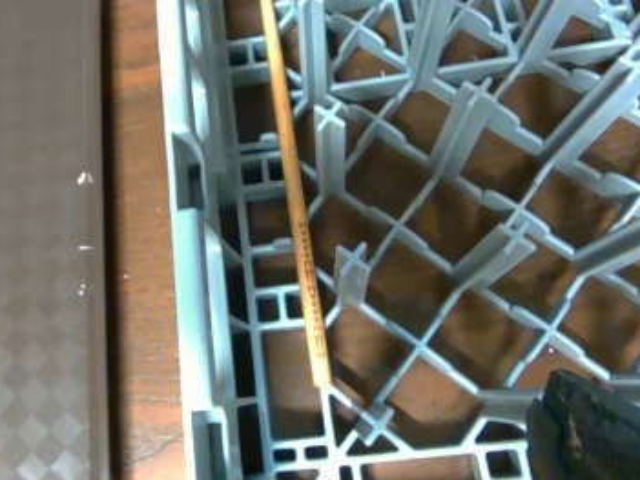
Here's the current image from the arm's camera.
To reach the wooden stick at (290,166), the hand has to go right.
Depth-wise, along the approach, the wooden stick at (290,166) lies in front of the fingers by 19.3 centimeters.
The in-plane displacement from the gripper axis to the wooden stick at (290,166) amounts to 2.5 centimeters right and 2.8 centimeters down.
